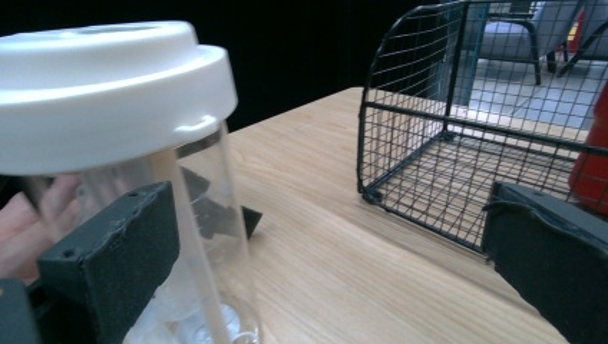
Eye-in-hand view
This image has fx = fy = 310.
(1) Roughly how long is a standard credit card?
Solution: A standard credit card is about 8.6 centimetres long.
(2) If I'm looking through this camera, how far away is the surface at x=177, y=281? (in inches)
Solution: The depth is 5.3 inches.
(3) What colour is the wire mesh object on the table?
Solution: Black
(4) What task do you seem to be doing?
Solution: Possibly moving a clear container near a wire basket
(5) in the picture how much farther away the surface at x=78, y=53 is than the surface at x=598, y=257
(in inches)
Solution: The gap is 0.9 inches.
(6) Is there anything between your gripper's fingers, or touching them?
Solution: The left finger is right by a clear container with a white lid, but nothing is clasped between the two fingers.
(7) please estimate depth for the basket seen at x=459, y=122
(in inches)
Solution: The depth is 8.1 inches.
